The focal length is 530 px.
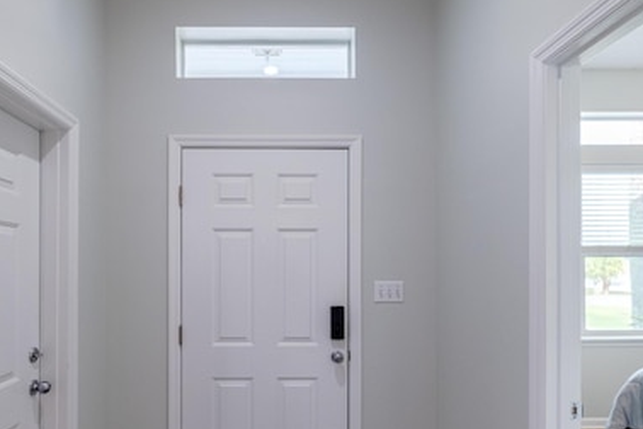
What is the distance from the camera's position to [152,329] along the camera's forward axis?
8.26 ft

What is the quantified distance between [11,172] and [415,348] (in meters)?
1.95

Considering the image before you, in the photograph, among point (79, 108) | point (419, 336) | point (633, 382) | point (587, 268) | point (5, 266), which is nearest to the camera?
point (5, 266)

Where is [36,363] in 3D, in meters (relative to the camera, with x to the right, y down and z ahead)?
(-1.10, 0.57, 1.90)

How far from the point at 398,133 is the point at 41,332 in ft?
6.17

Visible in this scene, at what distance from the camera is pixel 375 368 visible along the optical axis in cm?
259

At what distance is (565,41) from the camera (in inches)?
62.1

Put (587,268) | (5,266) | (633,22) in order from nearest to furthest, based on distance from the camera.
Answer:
1. (633,22)
2. (5,266)
3. (587,268)

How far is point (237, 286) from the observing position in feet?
8.51

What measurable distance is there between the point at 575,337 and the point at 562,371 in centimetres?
11

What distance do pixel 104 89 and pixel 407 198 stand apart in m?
1.60

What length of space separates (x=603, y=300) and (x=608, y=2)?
3.71 metres

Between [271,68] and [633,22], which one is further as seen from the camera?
[271,68]

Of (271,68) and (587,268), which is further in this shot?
(587,268)

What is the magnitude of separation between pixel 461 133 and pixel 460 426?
4.21 ft

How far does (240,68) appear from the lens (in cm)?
278

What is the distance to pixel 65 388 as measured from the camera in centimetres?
196

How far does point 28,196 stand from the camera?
6.24 ft

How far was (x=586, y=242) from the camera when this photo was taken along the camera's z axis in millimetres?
4480

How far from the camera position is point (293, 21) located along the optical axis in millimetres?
2735

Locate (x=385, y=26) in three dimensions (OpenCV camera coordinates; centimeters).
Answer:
(31, -93, 279)

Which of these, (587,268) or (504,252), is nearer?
(504,252)

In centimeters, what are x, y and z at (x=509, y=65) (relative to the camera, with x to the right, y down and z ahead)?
(65, -51, 197)
